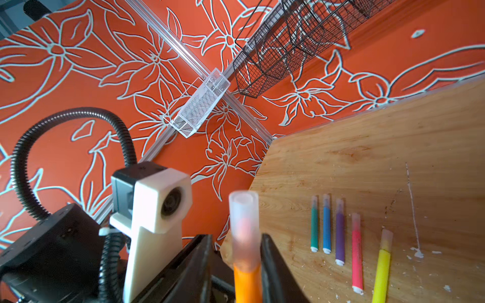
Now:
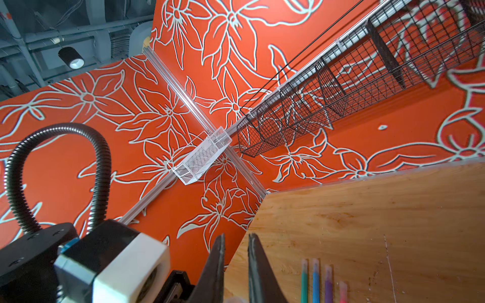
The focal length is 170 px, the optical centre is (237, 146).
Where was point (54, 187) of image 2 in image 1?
[50, 152]
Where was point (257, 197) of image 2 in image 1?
[264, 144]
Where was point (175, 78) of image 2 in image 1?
[154, 14]
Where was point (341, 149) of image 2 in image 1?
[358, 74]
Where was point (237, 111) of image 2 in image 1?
[232, 46]
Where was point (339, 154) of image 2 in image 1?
[356, 81]
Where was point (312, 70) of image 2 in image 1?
out of view
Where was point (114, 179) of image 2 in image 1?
[110, 139]
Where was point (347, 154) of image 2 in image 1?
[366, 80]
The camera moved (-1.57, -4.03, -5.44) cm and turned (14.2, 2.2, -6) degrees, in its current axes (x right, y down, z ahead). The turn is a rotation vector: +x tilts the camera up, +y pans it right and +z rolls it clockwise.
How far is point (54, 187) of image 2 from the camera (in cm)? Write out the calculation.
Match in image 1: (50, 152)
Lens distortion: small
Corrected for the turn = (50, 152) rotated by (-14.2, -2.2, 6) degrees = (28, 175)
Disparity in x = 28 - 54 = -26 px
Pixels from centre = 28 - 237 = -209 px
Depth = (focal length * move right - pixels from centre * move ahead) / disparity = (170 * (-1.57) - (-209) * (-5.44)) / (-26) = (-266.9 - 1136.96) / (-26) = -1403.86 / (-26) = 54.0 cm
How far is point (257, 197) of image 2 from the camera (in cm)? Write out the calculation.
Match in image 1: (264, 144)
Lens distortion: small
Corrected for the turn = (264, 144) rotated by (-14.2, -2.2, 6) degrees = (256, 189)
Disparity in y = 189 - 197 = -8 px, too small to triangulate
Estimated depth: about 97.0 cm
